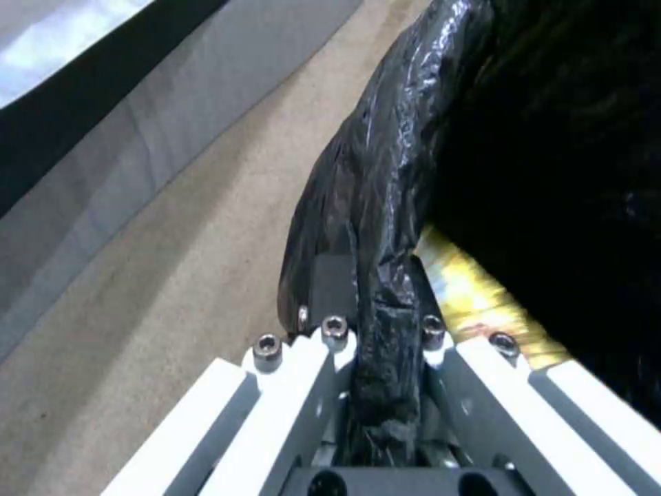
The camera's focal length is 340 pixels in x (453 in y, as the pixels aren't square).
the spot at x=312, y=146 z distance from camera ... 66.8 cm
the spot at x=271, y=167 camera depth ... 63.6 cm
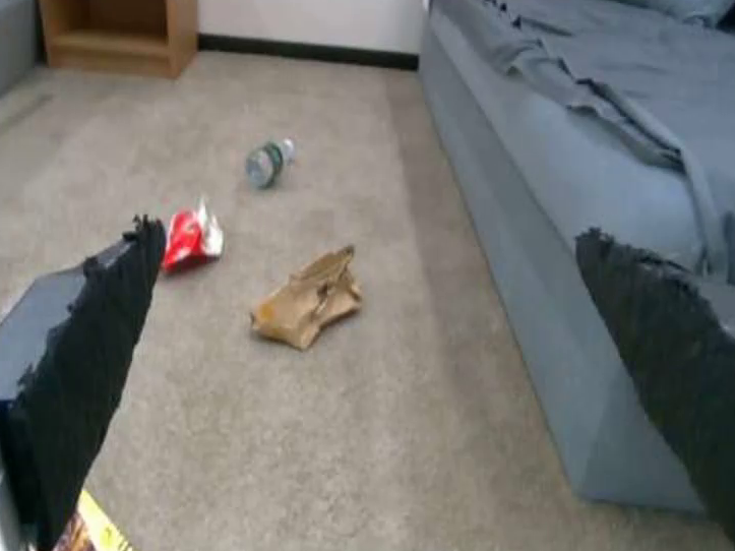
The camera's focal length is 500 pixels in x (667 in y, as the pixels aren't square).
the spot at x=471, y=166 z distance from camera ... 104.6 cm
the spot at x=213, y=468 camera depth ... 56.5 cm
